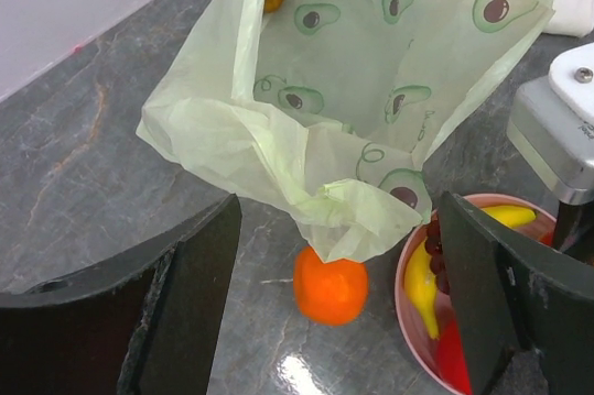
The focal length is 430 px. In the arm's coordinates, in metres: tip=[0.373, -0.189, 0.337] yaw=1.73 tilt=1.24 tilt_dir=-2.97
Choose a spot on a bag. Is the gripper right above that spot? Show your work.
Bag: at (311, 108)
Where the gripper would land: (345, 241)
Gap right in the picture ≈ -0.046 m
Gap up in the picture ≈ 0.189 m
Picture right, in the arm's axes = (cos(yaw), sin(yaw)) = (cos(1.73), sin(1.73)) = (-0.159, 0.987)
Picture up, in the arm's axes = (-sin(yaw), cos(yaw)) = (-0.987, -0.159)
Move = gap right * picture right + gap up * picture up = -0.046 * (-0.159, 0.987) + 0.189 * (-0.987, -0.159) = (-0.179, -0.075) m
Goal = tip + move = (0.373, -0.189) + (-0.179, -0.075) = (0.194, -0.264) m
Length of the move = sqrt((-0.179)^2 + (-0.075)^2) = 0.194 m
Lined up (within 0.02 m)? 0.194 >= 0.02, so no
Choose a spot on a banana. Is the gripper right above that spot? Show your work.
Banana: at (419, 281)
Where the gripper would land: (345, 241)
Gap right in the picture ≈ 0.065 m
Gap up in the picture ≈ -0.007 m
Picture right, in the arm's axes = (cos(yaw), sin(yaw)) = (cos(1.73), sin(1.73)) = (-0.159, 0.987)
Picture up, in the arm's axes = (-sin(yaw), cos(yaw)) = (-0.987, -0.159)
Move = gap right * picture right + gap up * picture up = 0.065 * (-0.159, 0.987) + (-0.007) * (-0.987, -0.159) = (-0.003, 0.065) m
Goal = tip + move = (0.373, -0.189) + (-0.003, 0.065) = (0.370, -0.124) m
Length of the move = sqrt((-0.003)^2 + 0.065^2) = 0.065 m
Lined up (within 0.02 m)? 0.065 >= 0.02, so no
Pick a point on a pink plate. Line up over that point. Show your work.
Pink plate: at (417, 337)
Where the gripper would land: (345, 241)
Gap right in the picture ≈ 0.062 m
Gap up in the picture ≈ -0.058 m
Picture right, in the arm's axes = (cos(yaw), sin(yaw)) = (cos(1.73), sin(1.73)) = (-0.159, 0.987)
Picture up, in the arm's axes = (-sin(yaw), cos(yaw)) = (-0.987, -0.159)
Move = gap right * picture right + gap up * picture up = 0.062 * (-0.159, 0.987) + (-0.058) * (-0.987, -0.159) = (0.047, 0.070) m
Goal = tip + move = (0.373, -0.189) + (0.047, 0.070) = (0.420, -0.119) m
Length of the move = sqrt(0.047^2 + 0.070^2) = 0.084 m
Lined up before the move (within 0.02 m)? 0.084 >= 0.02, so no
